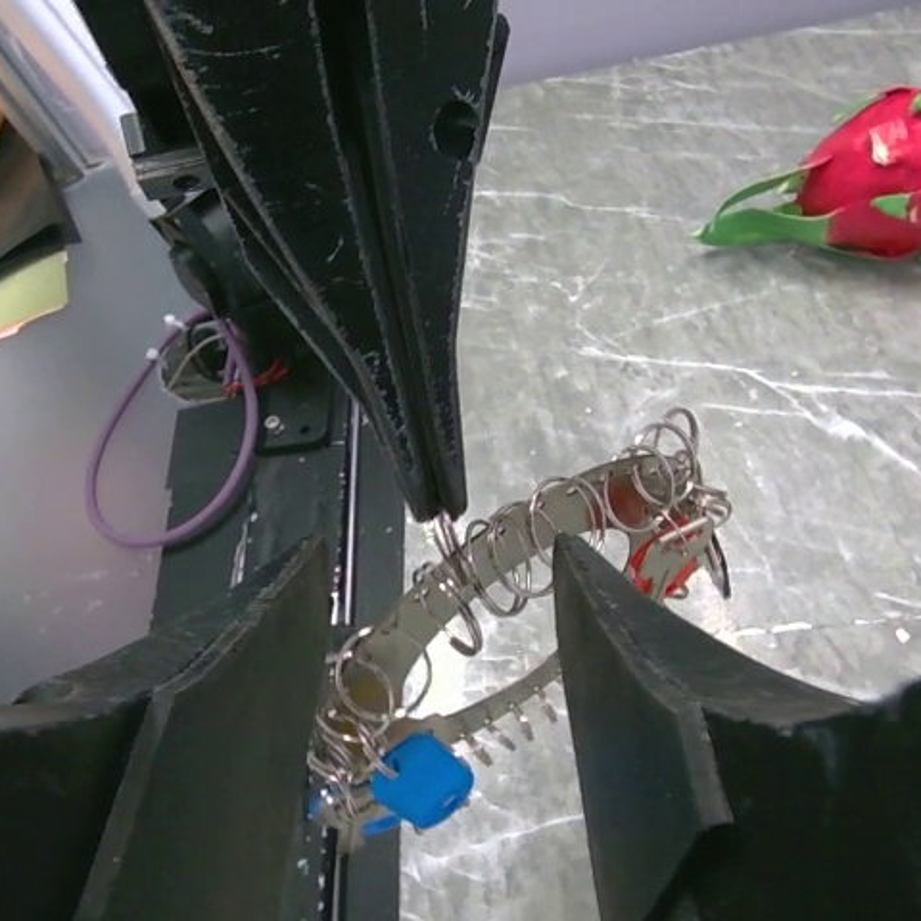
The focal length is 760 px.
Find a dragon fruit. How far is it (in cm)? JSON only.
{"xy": [918, 162], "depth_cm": 41.8}
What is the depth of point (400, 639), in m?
0.178
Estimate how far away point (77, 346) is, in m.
0.592
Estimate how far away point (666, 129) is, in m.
0.593
